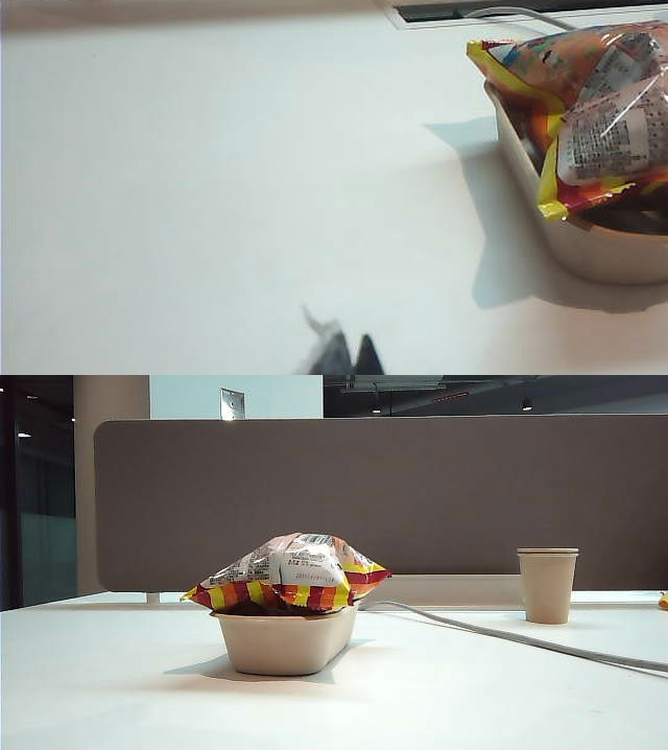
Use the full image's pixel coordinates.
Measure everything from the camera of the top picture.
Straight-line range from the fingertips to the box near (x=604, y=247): 20.7 cm.
